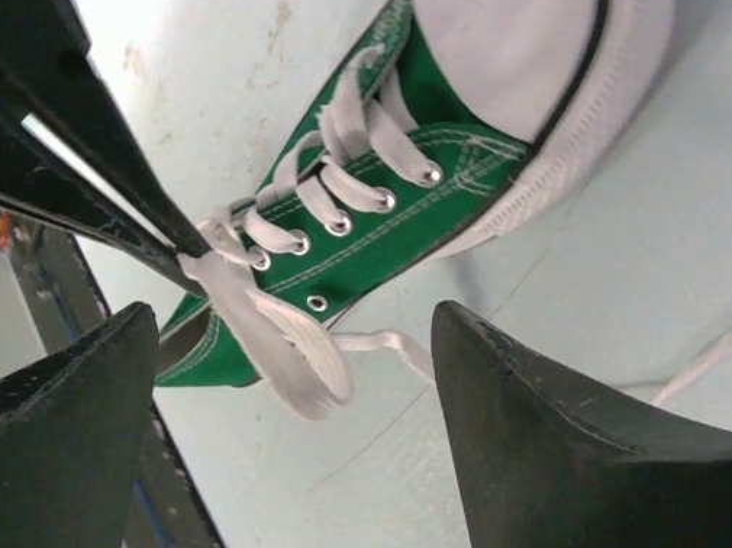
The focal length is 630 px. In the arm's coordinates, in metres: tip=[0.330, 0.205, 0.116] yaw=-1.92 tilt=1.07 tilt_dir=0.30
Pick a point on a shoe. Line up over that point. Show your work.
Shoe: at (476, 105)
Where the gripper would land: (526, 262)
Error right in the image ~ 0.007 m (measured in the arm's xy plane; from this camera angle, the point appears left of the landing spot)
Error up in the image ~ 0.051 m
Image right, in the arm's axes = (cos(yaw), sin(yaw)) = (cos(-1.92), sin(-1.92)) = (-0.342, -0.940)
Image up, in the arm's axes = (-sin(yaw), cos(yaw)) = (0.940, -0.342)
Move = error right * image right + error up * image up = 0.007 * (-0.342, -0.940) + 0.051 * (0.940, -0.342) = (0.046, -0.024) m
Goal = tip + move = (0.330, 0.205) + (0.046, -0.024) = (0.376, 0.181) m
Distance to move = sqrt(0.046**2 + (-0.024)**2) = 0.052 m
Already lined up (within 0.02 m)? 0.052 >= 0.02, so no
